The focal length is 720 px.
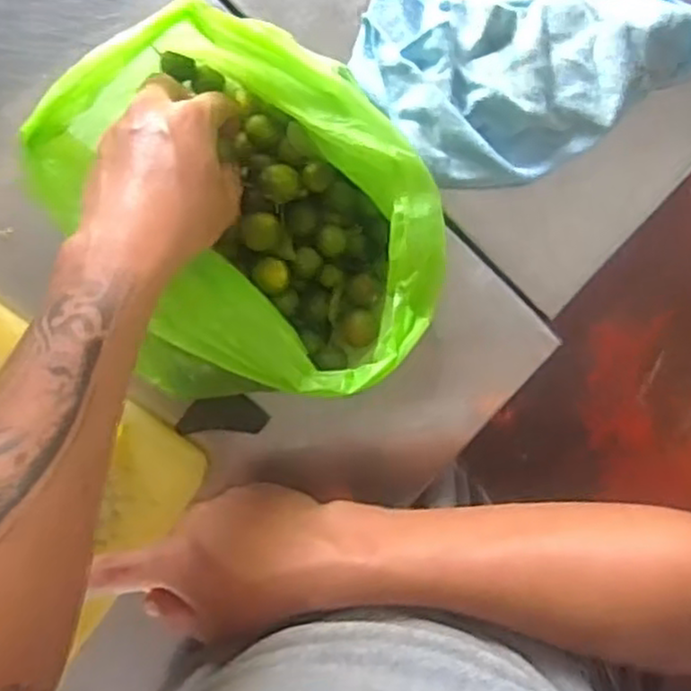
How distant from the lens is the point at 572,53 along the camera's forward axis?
51.4cm

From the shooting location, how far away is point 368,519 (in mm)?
442

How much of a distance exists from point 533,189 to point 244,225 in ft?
0.73

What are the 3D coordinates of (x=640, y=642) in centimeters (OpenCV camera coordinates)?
(15.2, 14.5, 38.2)

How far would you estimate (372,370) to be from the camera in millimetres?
471

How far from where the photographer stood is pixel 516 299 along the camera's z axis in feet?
1.78

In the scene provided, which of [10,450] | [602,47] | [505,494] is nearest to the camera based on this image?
[10,450]

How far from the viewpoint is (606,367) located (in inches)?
53.16

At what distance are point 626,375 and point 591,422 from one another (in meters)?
0.11

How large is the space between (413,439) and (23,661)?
1.017 ft

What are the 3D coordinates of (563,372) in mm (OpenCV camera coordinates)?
(421, 39, 1359)

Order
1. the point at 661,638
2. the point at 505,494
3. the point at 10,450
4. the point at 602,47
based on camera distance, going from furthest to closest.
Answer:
the point at 505,494, the point at 602,47, the point at 661,638, the point at 10,450

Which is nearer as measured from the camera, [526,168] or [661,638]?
[661,638]

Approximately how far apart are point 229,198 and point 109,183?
66 mm

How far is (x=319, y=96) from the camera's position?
42.8 centimetres

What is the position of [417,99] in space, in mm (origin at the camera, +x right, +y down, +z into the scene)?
(55, -187, 508)

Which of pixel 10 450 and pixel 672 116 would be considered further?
pixel 672 116

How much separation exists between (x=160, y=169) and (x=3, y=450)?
15.8 centimetres

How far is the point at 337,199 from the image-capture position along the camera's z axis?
0.49m

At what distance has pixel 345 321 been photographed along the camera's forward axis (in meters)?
0.53

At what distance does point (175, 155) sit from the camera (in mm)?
395

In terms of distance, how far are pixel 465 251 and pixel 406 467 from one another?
16.9 cm

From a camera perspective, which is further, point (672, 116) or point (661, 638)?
point (672, 116)
